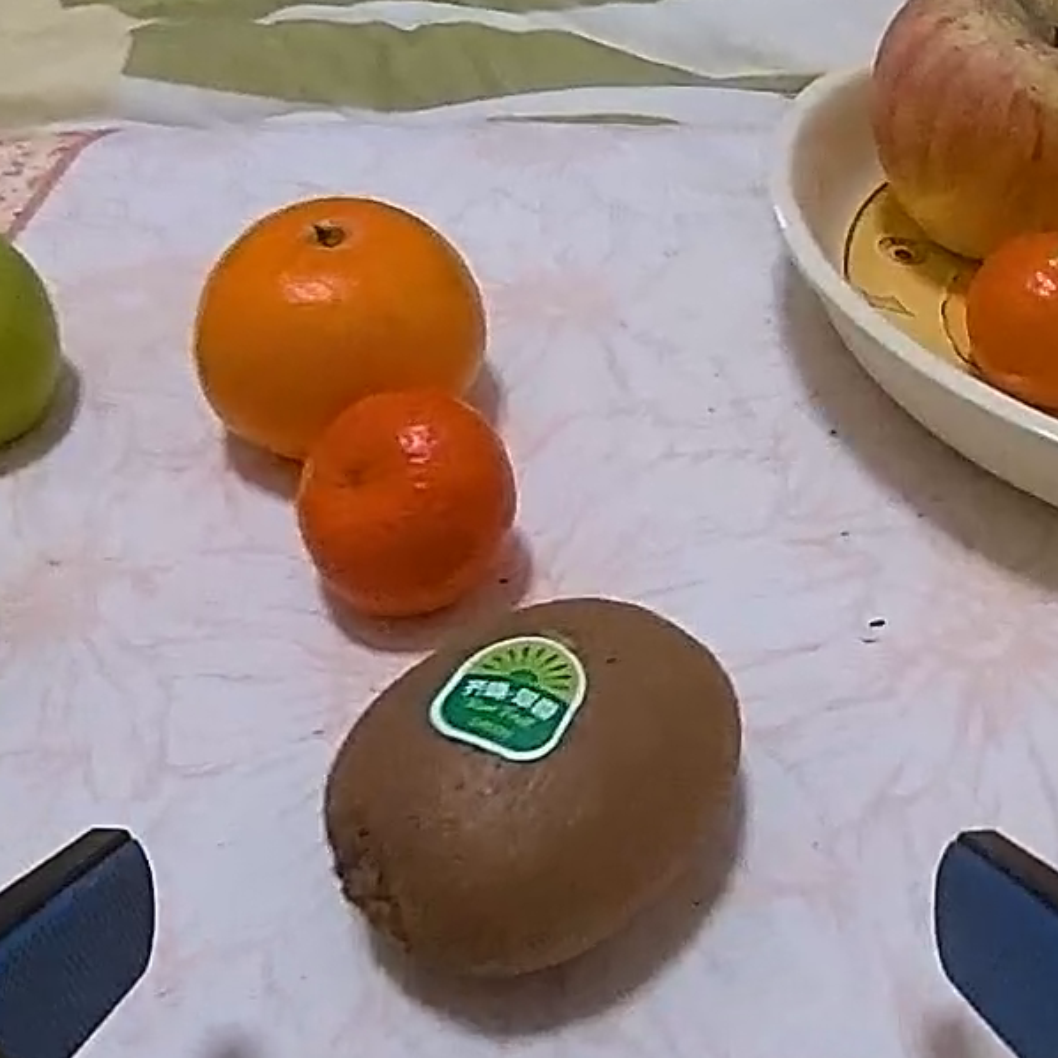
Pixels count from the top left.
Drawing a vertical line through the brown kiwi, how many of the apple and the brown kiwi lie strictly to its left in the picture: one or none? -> None.
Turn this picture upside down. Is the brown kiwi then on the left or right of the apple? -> Right.
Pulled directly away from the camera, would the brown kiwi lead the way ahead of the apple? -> No.
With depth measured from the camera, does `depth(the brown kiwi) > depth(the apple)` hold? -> No.
